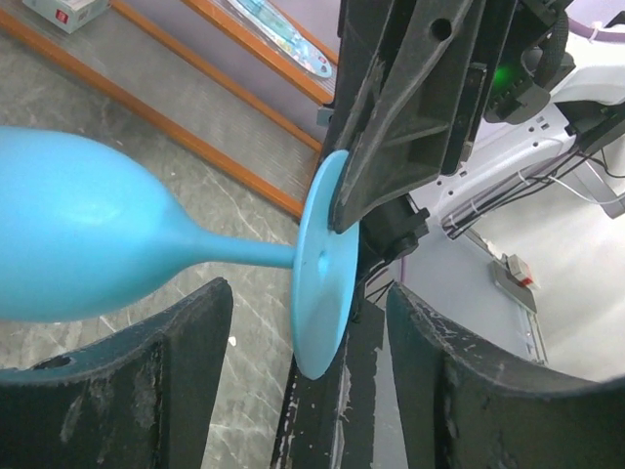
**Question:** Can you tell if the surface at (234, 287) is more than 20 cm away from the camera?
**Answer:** Yes

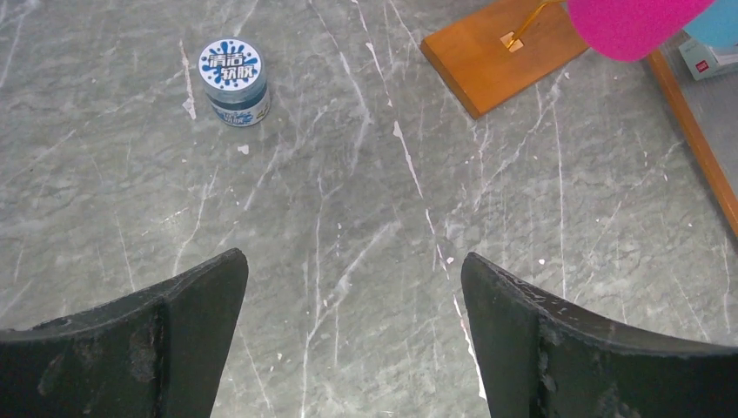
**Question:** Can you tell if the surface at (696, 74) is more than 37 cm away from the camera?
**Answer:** Yes

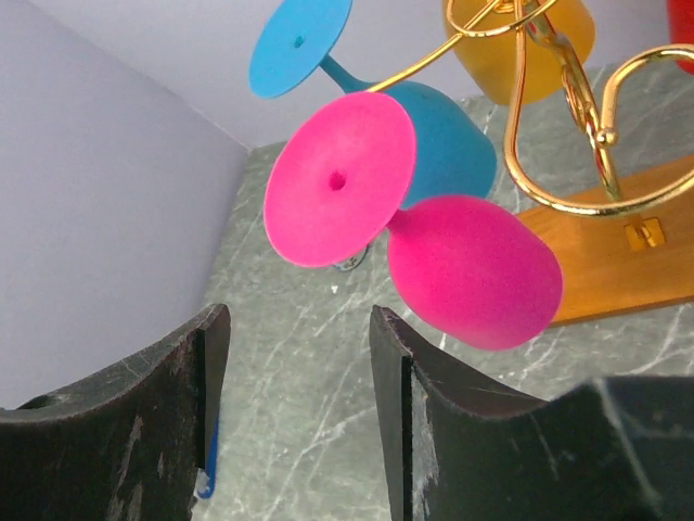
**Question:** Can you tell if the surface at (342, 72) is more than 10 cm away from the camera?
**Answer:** Yes

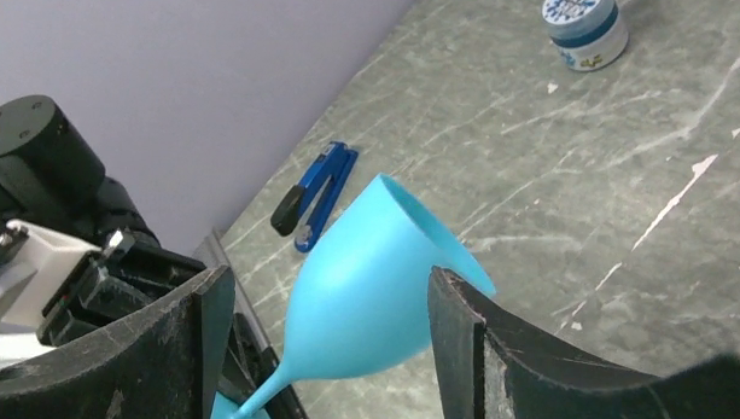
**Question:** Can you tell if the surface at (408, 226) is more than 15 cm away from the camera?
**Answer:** Yes

